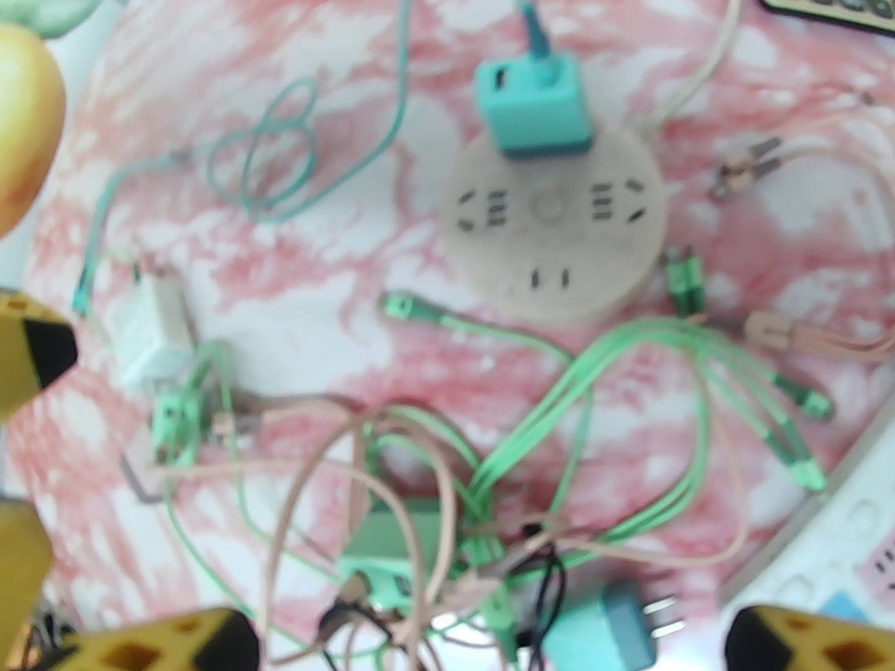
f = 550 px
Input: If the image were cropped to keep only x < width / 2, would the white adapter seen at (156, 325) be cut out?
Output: no
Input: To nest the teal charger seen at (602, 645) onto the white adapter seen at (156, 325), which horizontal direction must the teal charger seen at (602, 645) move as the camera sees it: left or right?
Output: left
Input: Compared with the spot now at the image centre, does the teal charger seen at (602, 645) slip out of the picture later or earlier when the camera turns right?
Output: later
